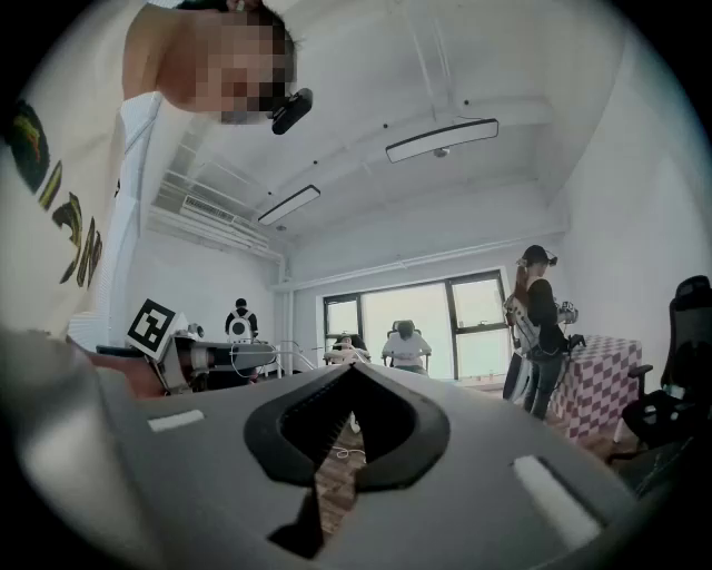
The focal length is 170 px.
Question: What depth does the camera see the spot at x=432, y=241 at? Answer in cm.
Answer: 274.2cm

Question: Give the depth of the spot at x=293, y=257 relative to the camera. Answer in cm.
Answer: 417.6cm

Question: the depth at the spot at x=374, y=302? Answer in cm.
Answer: 350.9cm

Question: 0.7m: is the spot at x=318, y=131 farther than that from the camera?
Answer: yep

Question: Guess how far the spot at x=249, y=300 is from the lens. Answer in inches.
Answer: 137.5in

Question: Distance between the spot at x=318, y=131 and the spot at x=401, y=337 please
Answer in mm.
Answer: 3082mm

